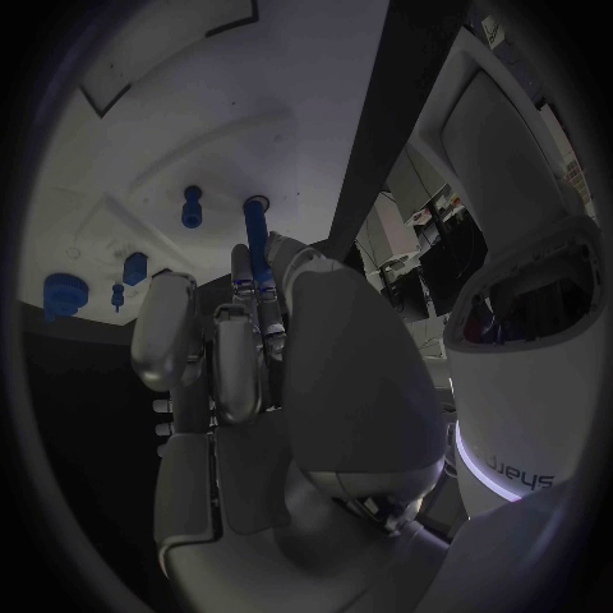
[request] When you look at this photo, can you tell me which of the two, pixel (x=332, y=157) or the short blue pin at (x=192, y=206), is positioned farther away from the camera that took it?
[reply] Pixel (x=332, y=157).
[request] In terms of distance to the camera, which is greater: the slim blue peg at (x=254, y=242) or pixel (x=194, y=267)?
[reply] Pixel (x=194, y=267).
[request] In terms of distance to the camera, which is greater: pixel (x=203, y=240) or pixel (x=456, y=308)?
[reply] Pixel (x=456, y=308).
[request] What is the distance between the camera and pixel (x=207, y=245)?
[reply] Roughly 15.2 cm.
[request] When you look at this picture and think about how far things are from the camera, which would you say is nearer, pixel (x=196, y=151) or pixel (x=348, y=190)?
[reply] Pixel (x=196, y=151).
